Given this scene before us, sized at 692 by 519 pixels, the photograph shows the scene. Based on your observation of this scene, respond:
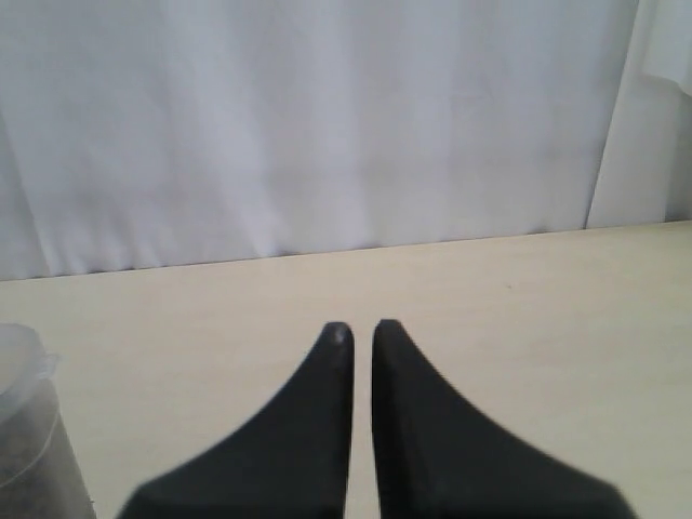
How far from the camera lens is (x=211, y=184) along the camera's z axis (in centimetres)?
69.9

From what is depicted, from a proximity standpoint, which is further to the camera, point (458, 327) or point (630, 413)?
point (458, 327)

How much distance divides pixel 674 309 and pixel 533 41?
34.1cm

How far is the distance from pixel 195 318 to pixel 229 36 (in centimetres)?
32.8

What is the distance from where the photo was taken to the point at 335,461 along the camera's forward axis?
64 mm

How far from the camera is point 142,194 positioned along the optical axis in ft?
2.295

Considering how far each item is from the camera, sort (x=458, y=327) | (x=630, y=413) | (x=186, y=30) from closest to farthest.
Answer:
(x=630, y=413) < (x=458, y=327) < (x=186, y=30)

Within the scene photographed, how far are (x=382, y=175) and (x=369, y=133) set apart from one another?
6.0 cm

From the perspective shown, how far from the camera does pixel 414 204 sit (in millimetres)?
728

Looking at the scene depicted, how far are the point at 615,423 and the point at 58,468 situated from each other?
1.256ft

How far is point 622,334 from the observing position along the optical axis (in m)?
0.524

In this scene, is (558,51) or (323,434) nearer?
(323,434)

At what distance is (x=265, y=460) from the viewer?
6.3 centimetres

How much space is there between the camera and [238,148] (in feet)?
2.230

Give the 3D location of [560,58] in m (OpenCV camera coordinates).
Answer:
(0.262, -0.217, 0.653)

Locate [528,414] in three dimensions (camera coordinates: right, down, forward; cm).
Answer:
(14.7, 14.3, 43.2)

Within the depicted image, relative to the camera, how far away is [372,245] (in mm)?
752

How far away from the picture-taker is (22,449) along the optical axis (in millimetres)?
226

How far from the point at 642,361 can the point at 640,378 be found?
0.027 m

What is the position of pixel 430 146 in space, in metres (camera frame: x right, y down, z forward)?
(0.111, -0.118, 0.692)

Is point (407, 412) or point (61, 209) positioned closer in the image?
point (407, 412)

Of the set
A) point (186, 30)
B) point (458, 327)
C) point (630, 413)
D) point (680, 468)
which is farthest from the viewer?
point (186, 30)

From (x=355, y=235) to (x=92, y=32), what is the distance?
401 millimetres
